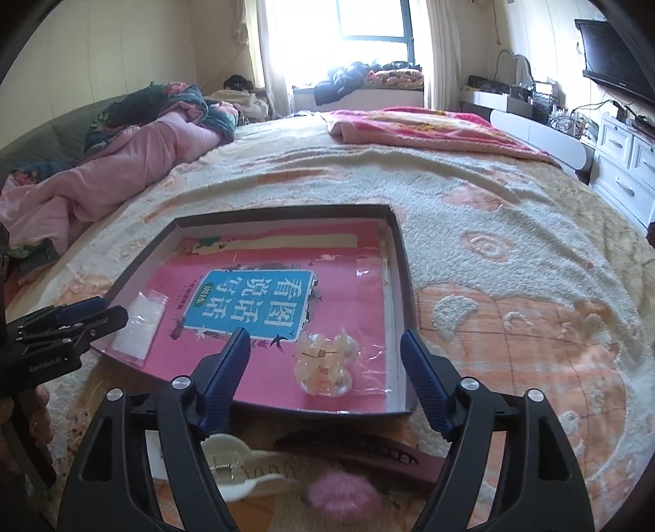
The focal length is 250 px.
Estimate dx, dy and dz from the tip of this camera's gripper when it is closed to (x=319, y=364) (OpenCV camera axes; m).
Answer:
(-0.004, 0.021, 0.015)

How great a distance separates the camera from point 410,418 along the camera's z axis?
13.4cm

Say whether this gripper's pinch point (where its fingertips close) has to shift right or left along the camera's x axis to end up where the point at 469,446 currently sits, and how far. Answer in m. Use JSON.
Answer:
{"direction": "right", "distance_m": 0.036}

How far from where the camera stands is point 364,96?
215.3 centimetres

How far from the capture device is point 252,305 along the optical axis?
221 mm

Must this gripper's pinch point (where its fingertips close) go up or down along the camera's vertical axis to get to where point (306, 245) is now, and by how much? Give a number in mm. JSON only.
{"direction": "up", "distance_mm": 63}

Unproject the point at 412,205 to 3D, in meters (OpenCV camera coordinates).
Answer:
(0.128, -0.092, 0.342)

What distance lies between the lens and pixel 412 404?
10.9 centimetres

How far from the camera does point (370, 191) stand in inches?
15.75

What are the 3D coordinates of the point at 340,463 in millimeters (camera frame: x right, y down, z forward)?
(8, 98, 99)

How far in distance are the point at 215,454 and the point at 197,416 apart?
2.52 inches

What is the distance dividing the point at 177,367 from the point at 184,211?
0.36 metres

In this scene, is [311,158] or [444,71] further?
[444,71]

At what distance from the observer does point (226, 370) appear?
0.275 ft

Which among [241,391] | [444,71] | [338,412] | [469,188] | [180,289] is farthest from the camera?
[444,71]

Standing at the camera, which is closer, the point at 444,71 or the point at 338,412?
the point at 338,412

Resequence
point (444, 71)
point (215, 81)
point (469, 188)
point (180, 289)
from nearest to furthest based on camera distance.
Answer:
point (180, 289) < point (469, 188) < point (444, 71) < point (215, 81)

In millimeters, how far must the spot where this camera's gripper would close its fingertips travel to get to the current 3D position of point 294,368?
61

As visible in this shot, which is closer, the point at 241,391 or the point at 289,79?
the point at 241,391

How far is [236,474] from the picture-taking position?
0.294 feet

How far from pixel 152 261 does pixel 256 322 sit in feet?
0.63

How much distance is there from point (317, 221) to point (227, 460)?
0.853 ft

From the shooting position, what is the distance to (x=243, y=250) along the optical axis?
0.29m

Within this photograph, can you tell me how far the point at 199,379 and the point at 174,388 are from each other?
1.0cm

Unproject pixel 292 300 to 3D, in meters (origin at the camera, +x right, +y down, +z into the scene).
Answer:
(-0.029, 0.028, 0.223)

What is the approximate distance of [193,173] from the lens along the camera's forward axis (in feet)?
2.15

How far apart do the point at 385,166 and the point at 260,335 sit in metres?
0.42
